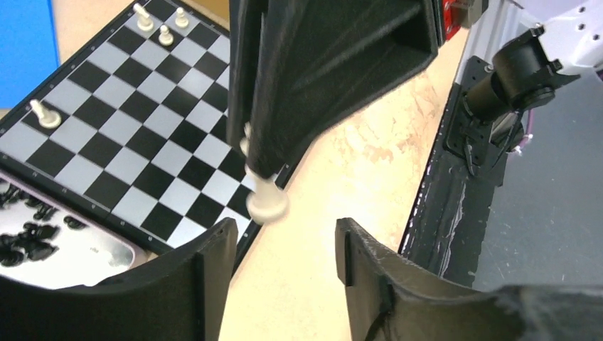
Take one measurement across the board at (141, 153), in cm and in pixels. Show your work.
Physical size ~ 28.0 cm
Edges: (102, 224), (213, 23)
Size in pixels = sqrt((213 - 102)**2 + (224 - 23)**2) = 230 px
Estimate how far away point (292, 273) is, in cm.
35.8
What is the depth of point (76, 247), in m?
0.306
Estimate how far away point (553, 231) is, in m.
0.471
